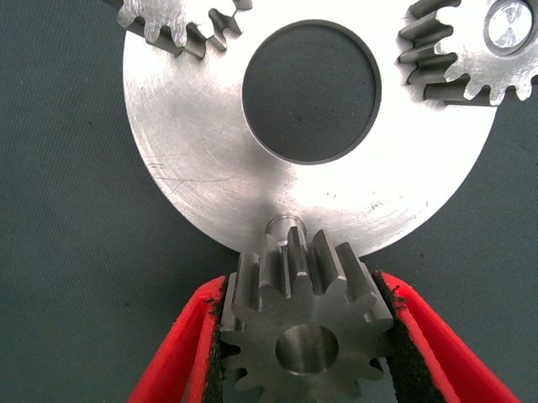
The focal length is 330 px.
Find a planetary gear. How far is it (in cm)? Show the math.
Position in the image: (307, 318)
Edges: (222, 315), (389, 313)
Apparent size = sqrt((389 - 222)^2 + (315 - 313)^2) = 167 px
Actual size ≈ 3.9 cm
Depth = focal length * actual size / apparent size = 330 * 3.9 / 167 = 7.7 cm
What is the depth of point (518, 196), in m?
0.13
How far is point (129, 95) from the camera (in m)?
0.12
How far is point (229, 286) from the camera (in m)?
0.09
